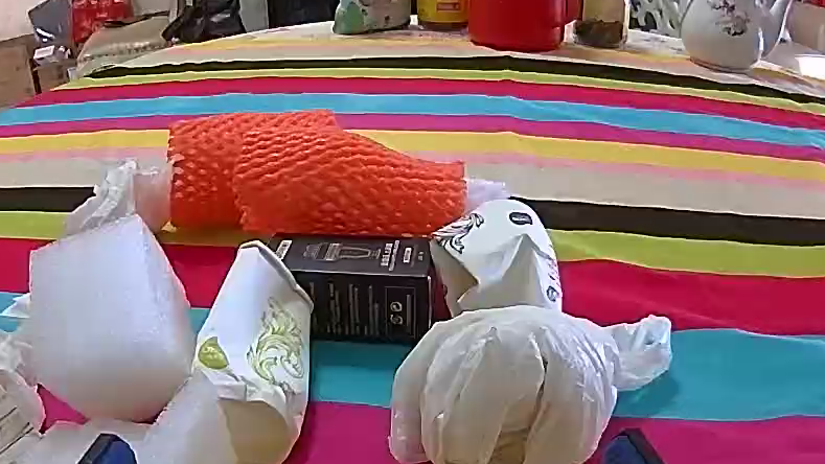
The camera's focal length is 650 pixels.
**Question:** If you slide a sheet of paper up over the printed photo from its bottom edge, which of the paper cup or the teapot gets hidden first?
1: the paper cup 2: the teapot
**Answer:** 1

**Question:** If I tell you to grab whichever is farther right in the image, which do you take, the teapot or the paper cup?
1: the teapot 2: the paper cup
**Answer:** 1

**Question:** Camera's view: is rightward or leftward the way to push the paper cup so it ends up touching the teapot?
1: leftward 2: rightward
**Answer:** 2

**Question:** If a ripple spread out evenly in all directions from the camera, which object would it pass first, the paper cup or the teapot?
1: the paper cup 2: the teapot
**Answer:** 1

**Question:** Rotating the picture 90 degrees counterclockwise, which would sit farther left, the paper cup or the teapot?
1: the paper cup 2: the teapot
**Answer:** 2

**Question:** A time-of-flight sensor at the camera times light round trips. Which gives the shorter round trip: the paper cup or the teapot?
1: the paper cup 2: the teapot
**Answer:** 1

